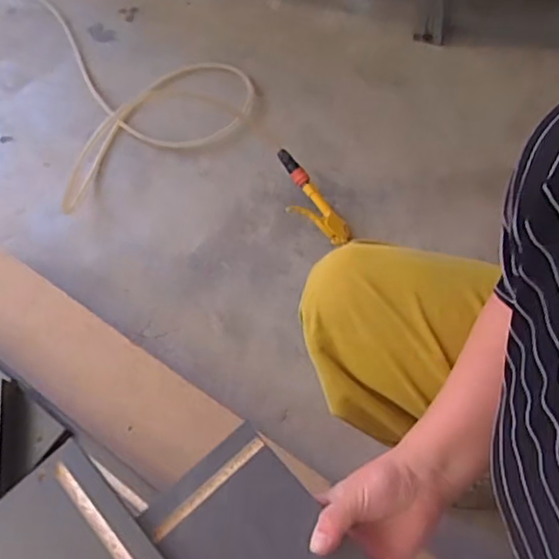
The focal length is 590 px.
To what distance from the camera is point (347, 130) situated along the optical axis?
116.5cm

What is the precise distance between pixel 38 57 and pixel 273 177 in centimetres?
69.1

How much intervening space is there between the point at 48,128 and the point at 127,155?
0.234m

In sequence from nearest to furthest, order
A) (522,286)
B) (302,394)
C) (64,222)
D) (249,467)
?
(522,286) < (249,467) < (302,394) < (64,222)

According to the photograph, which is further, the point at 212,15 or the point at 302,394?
the point at 212,15

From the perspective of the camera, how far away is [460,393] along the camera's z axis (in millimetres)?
503

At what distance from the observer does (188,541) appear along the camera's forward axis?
1.623ft

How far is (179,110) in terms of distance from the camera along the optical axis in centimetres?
119.2

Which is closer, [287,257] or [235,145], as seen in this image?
[287,257]

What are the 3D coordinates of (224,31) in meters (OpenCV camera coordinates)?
(-0.128, -0.576, 1.336)

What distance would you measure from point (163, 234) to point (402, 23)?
699mm

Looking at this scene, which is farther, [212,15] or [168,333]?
[212,15]

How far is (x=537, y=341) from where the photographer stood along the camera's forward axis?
0.297m

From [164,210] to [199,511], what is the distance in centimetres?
72.8

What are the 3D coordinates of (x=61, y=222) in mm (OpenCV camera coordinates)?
(-438, -115, 1171)

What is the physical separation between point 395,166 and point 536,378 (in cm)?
84.9

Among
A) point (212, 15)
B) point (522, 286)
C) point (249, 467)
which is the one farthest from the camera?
point (212, 15)

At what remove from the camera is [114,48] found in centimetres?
137.7

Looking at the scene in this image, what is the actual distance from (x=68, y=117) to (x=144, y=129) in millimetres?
202

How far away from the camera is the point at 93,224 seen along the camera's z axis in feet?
3.759

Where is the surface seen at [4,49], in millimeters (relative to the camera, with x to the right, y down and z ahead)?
(-662, -553, 1380)

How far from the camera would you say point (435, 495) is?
0.492 meters

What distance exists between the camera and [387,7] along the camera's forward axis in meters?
1.294
